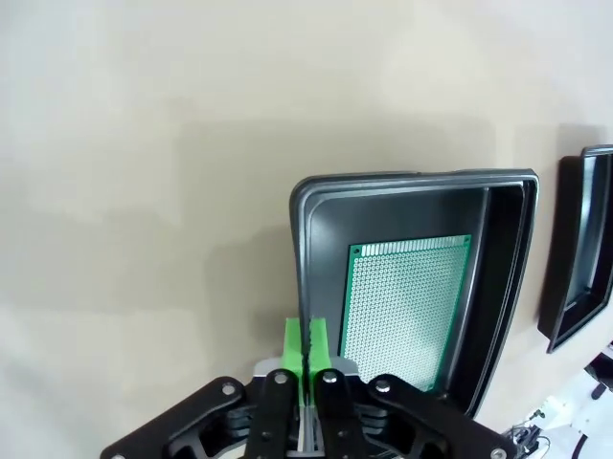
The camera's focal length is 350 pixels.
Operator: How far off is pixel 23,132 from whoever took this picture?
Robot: 12 cm
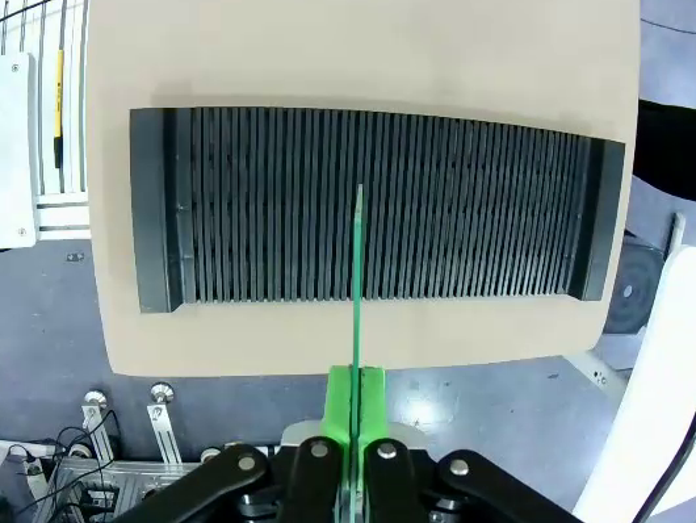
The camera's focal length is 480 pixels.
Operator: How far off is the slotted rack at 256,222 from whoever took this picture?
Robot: 41 cm
